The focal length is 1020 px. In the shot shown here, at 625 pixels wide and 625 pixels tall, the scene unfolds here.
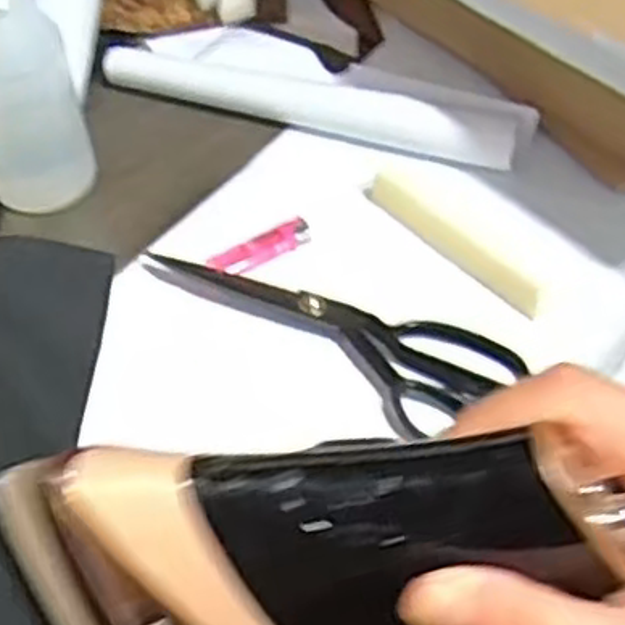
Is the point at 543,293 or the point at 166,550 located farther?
the point at 543,293

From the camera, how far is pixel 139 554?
0.795 ft

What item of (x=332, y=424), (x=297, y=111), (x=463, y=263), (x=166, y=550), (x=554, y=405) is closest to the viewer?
(x=166, y=550)

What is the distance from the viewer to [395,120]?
74.2 cm

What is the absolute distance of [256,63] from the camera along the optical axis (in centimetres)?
79.2

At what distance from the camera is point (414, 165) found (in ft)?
2.331

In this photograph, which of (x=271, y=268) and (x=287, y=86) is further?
(x=287, y=86)

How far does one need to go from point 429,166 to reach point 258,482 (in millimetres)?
486

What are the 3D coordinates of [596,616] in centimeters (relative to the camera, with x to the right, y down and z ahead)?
(7.1, 7.7, 26.1)

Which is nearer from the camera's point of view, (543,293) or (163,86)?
(543,293)

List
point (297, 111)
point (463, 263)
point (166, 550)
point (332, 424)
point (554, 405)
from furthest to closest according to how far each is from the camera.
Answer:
point (297, 111), point (463, 263), point (332, 424), point (554, 405), point (166, 550)

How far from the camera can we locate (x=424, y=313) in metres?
0.645

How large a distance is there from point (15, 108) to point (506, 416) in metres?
0.471

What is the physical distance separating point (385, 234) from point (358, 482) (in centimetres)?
44.1

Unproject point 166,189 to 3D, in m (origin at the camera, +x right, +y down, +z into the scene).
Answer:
(-0.106, -0.089, 0.732)

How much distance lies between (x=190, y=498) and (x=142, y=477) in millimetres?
13

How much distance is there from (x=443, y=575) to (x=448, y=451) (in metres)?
0.030

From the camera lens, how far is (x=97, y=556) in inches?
9.50

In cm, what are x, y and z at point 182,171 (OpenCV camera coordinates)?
(-9.6, -10.3, 74.2)

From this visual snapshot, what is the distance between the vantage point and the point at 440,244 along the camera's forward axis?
2.214 ft

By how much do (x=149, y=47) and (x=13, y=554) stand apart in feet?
2.023

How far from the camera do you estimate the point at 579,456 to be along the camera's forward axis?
0.887 feet

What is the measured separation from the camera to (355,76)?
0.776m
